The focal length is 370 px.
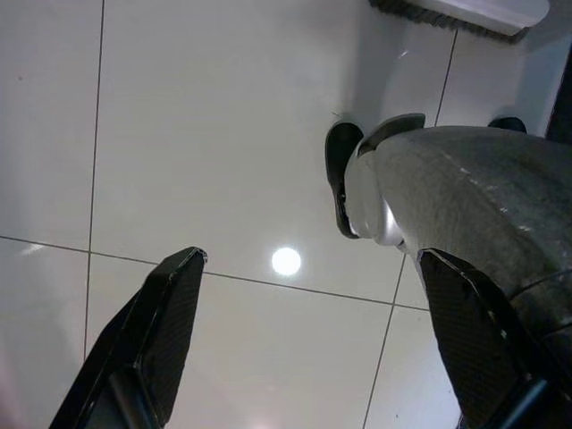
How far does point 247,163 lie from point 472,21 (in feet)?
1.29

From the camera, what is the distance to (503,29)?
52.1 centimetres

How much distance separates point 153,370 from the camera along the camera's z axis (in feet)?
0.24

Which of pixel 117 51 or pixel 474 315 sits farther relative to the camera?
pixel 117 51

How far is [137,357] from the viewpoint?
6.8 centimetres

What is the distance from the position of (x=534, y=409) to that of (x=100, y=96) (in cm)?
64.8

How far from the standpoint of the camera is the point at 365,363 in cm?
65.1

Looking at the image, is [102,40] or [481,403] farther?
[102,40]

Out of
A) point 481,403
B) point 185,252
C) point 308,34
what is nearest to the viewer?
point 481,403

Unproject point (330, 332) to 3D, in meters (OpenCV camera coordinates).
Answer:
(0.074, 0.212, 0.642)

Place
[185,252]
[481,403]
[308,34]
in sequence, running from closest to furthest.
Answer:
[481,403] < [185,252] < [308,34]

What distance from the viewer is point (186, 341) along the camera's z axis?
3.67 inches

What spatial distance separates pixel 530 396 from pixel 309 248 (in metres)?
0.55

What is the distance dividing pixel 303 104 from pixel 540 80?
352 millimetres

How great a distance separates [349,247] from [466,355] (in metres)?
0.53

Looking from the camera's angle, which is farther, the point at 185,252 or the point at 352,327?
the point at 352,327

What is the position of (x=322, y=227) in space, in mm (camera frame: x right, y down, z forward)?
(56, 24, 604)

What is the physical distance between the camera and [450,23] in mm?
527

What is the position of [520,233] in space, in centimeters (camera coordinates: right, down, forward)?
(6.9, 0.6, 10.7)

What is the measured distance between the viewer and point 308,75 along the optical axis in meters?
0.56

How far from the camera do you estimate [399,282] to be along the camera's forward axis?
0.62m

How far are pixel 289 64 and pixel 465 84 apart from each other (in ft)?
0.87

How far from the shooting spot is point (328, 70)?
1.816 ft
